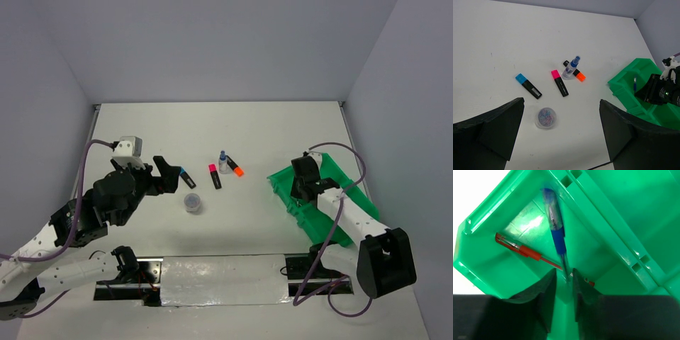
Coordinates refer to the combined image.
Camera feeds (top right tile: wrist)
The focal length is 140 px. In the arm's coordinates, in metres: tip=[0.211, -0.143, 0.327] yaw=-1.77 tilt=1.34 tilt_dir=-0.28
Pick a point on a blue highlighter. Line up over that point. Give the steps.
Blue highlighter: at (528, 85)
Going straight down, the gripper lands at: (529, 133)
Error right in the image ≈ -0.022 m
Error up in the image ≈ 0.150 m
Image right, in the arm's axes = (cos(yaw), sin(yaw)) = (cos(-1.77), sin(-1.77)) = (-0.198, -0.980)
Image up, in the arm's axes = (-sin(yaw), cos(yaw)) = (0.980, -0.198)
Move = error right * image right + error up * image up = -0.022 * (-0.198, -0.980) + 0.150 * (0.980, -0.198) = (0.151, -0.008) m
Goal = tip + move = (0.211, -0.143) + (0.151, -0.008) = (0.362, -0.151) m
Distance to move = sqrt(0.151^2 + (-0.008)^2) = 0.151 m
Lined up to begin with (within 0.02 m)? 0.151 >= 0.02, so no
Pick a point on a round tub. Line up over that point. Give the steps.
Round tub: at (546, 117)
Going straight down, the gripper lands at: (529, 133)
Error right in the image ≈ 0.039 m
Error up in the image ≈ 0.044 m
Image right, in the arm's axes = (cos(yaw), sin(yaw)) = (cos(-1.77), sin(-1.77)) = (-0.198, -0.980)
Image up, in the arm's axes = (-sin(yaw), cos(yaw)) = (0.980, -0.198)
Move = error right * image right + error up * image up = 0.039 * (-0.198, -0.980) + 0.044 * (0.980, -0.198) = (0.035, -0.047) m
Goal = tip + move = (0.211, -0.143) + (0.035, -0.047) = (0.246, -0.190) m
Distance to move = sqrt(0.035^2 + (-0.047)^2) = 0.059 m
Lined up to begin with (within 0.02 m)? 0.059 >= 0.02, so no
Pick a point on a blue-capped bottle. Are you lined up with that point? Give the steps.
Blue-capped bottle: at (570, 68)
Going straight down, the gripper lands at: (529, 133)
Error right in the image ≈ 0.101 m
Error up in the image ≈ 0.204 m
Image right, in the arm's axes = (cos(yaw), sin(yaw)) = (cos(-1.77), sin(-1.77)) = (-0.198, -0.980)
Image up, in the arm's axes = (-sin(yaw), cos(yaw)) = (0.980, -0.198)
Move = error right * image right + error up * image up = 0.101 * (-0.198, -0.980) + 0.204 * (0.980, -0.198) = (0.180, -0.139) m
Goal = tip + move = (0.211, -0.143) + (0.180, -0.139) = (0.391, -0.282) m
Distance to move = sqrt(0.180^2 + (-0.139)^2) = 0.227 m
Lined up (within 0.02 m)? 0.227 >= 0.02, so no
